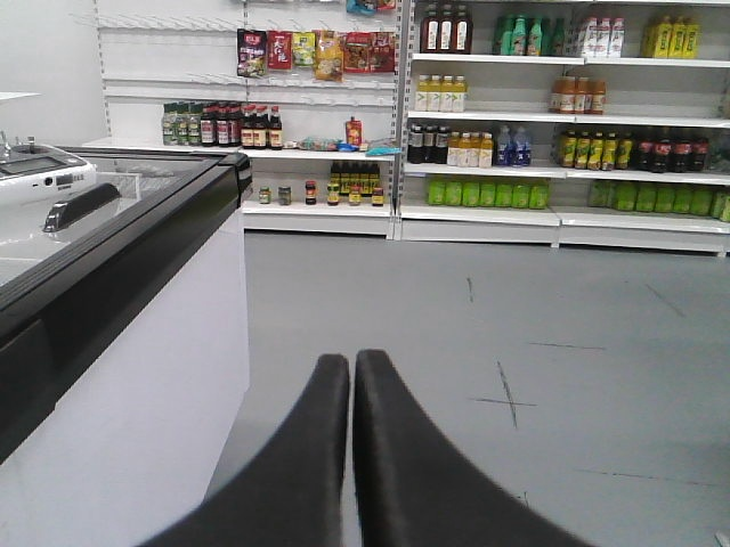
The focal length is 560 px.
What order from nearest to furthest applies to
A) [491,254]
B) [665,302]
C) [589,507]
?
[589,507], [665,302], [491,254]

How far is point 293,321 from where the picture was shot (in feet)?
7.22

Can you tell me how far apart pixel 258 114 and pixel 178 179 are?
2.41 metres

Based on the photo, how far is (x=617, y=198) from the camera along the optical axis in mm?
3287

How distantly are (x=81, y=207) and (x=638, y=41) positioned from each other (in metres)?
3.23

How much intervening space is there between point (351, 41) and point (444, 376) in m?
2.11

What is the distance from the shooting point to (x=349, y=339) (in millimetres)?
2079

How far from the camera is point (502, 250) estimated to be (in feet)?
10.09

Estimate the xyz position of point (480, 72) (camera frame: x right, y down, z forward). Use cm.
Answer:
(72.9, -101.0, 320.3)

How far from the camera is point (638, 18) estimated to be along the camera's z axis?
9.948ft

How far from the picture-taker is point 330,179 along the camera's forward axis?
11.244 feet

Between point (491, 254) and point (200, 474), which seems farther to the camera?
point (491, 254)

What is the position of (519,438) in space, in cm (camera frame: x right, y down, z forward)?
(46.4, 52.1, 157.2)

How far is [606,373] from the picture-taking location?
6.246ft

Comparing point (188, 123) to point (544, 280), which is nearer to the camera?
point (544, 280)

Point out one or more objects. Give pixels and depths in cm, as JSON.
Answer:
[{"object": "white chest freezer", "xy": [137, 342], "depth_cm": 63.1}]

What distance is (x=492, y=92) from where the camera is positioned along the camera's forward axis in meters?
3.24

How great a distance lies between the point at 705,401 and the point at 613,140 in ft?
5.58
